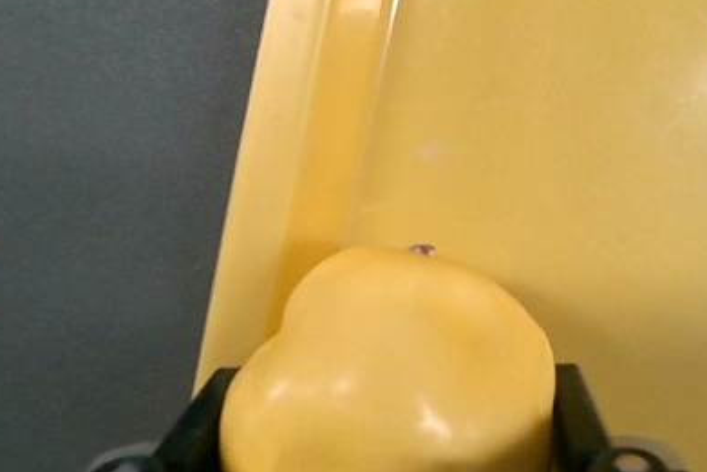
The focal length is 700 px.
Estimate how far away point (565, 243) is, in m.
0.18
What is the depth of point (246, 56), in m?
0.18
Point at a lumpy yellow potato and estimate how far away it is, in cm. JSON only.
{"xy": [393, 415], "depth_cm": 13.0}
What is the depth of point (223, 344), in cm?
15.8
